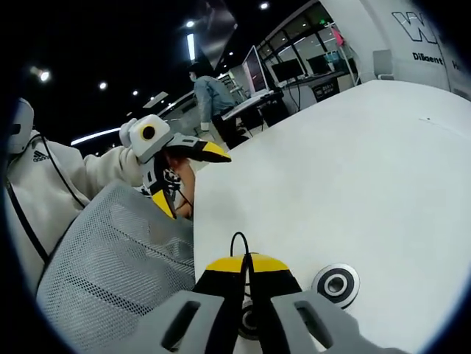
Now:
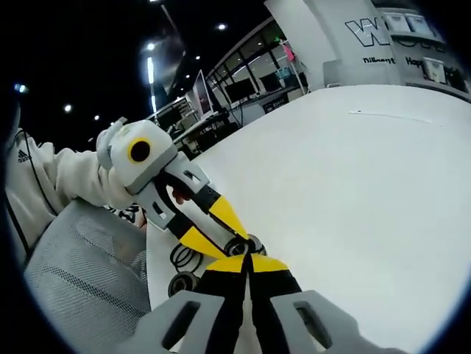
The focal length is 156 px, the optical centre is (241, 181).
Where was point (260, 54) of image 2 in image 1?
[306, 35]
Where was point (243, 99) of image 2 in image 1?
[290, 79]
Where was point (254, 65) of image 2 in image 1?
[299, 45]
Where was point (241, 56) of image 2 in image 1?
[286, 36]
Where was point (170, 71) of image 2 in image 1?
[216, 47]
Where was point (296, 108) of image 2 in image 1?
[359, 99]
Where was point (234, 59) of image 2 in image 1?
[278, 38]
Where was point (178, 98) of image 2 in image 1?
[221, 75]
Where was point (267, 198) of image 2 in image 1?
[353, 212]
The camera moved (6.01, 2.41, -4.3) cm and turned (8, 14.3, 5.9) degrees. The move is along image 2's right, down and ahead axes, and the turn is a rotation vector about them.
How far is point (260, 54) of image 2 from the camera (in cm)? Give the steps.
Same point in image 1: (306, 35)
Lens distortion: too large to triangulate
Depth by eye ≈ 286.8 cm
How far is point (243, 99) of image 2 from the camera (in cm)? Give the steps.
Same point in image 1: (290, 79)
Lens distortion: too large to triangulate
Depth by eye ≈ 251.7 cm
